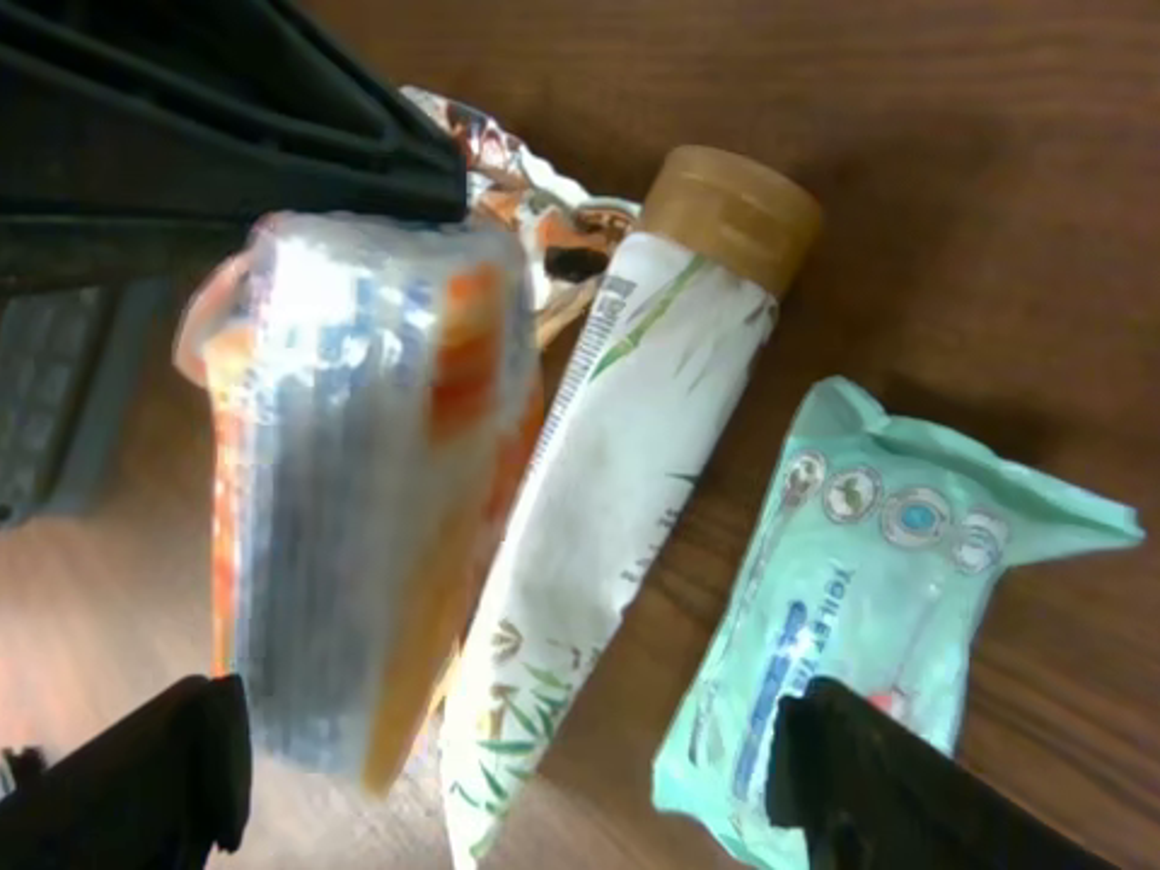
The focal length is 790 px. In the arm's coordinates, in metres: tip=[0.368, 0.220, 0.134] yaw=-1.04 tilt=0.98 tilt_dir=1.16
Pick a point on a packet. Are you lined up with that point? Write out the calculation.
Packet: pixel (366, 486)
Spot straight below the gripper: (875, 704)
Error right in the image ≈ 0.000 m
Error up in the image ≈ 0.026 m
Image right, in the arm's axes = (cos(yaw), sin(yaw)) = (cos(-1.04), sin(-1.04)) = (0.506, -0.862)
Image up, in the arm's axes = (-sin(yaw), cos(yaw)) = (0.862, 0.506)
Move = error right × image right + error up × image up = 0.000 × (0.506, -0.862) + 0.026 × (0.862, 0.506) = (0.022, 0.013) m
New position = tip + move = (0.368, 0.220) + (0.022, 0.013) = (0.390, 0.233) m
Length of the move = √(0.022² + 0.013²) = 0.026 m
Lined up (within 0.02 m)? 0.026 ≥ 0.02, so no
